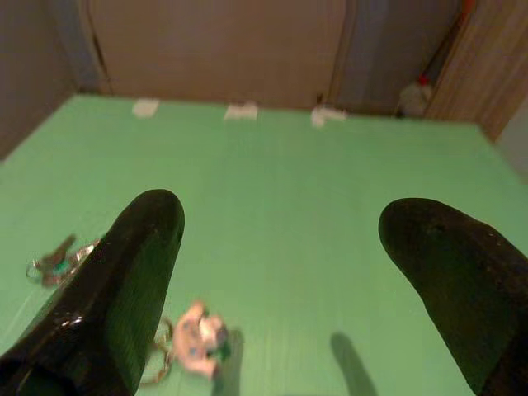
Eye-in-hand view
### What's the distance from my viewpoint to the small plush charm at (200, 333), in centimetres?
It's roughly 22.6 centimetres from the lens.

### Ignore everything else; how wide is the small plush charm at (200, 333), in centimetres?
3.5 centimetres or so.

